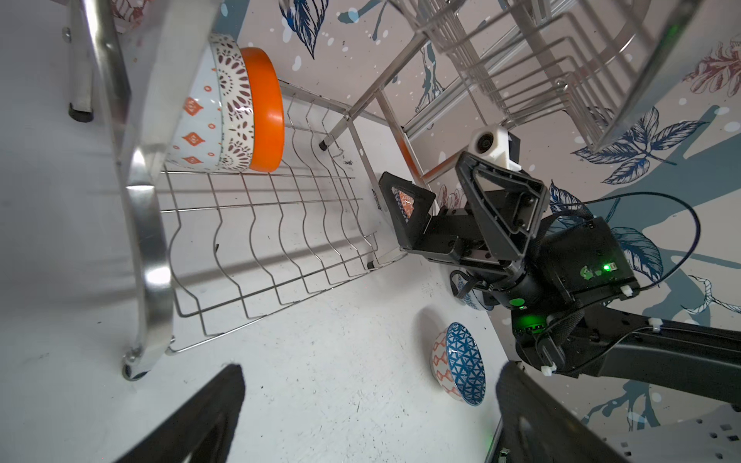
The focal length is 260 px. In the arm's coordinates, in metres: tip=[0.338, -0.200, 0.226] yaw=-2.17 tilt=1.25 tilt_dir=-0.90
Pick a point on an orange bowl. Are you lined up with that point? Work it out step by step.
Orange bowl: at (261, 73)
Where the gripper would land if lowered straight down: (194, 417)
Error right in the image ≈ -0.071 m (measured in the arm's xy plane; from this camera angle, the point appears right of the landing spot)
Error up in the image ≈ 0.213 m
Image right, in the arm's axes = (cos(yaw), sin(yaw)) = (cos(-2.17), sin(-2.17)) = (-0.564, -0.826)
Image up, in the arm's axes = (-sin(yaw), cos(yaw)) = (0.826, -0.564)
Move = error right · image right + error up · image up = -0.071 · (-0.564, -0.826) + 0.213 · (0.826, -0.564) = (0.216, -0.061) m
Goal = tip + move = (0.338, -0.200) + (0.216, -0.061) = (0.554, -0.261) m
Length of the move = √(0.216² + (-0.061)²) = 0.224 m
Lined up (within 0.02 m)? 0.224 ≥ 0.02, so no
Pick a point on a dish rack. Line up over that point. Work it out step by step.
Dish rack: at (245, 243)
Where the gripper would land if lowered straight down: (194, 417)
Error right in the image ≈ -0.006 m (measured in the arm's xy plane; from this camera angle, the point appears right of the landing spot)
Error up in the image ≈ 0.158 m
Image right, in the arm's axes = (cos(yaw), sin(yaw)) = (cos(-2.17), sin(-2.17)) = (-0.564, -0.826)
Image up, in the arm's axes = (-sin(yaw), cos(yaw)) = (0.826, -0.564)
Move = error right · image right + error up · image up = -0.006 · (-0.564, -0.826) + 0.158 · (0.826, -0.564) = (0.134, -0.084) m
Goal = tip + move = (0.338, -0.200) + (0.134, -0.084) = (0.472, -0.284) m
Length of the move = √(0.134² + (-0.084)²) = 0.158 m
Lined up before moving (within 0.02 m)? 0.158 ≥ 0.02, so no
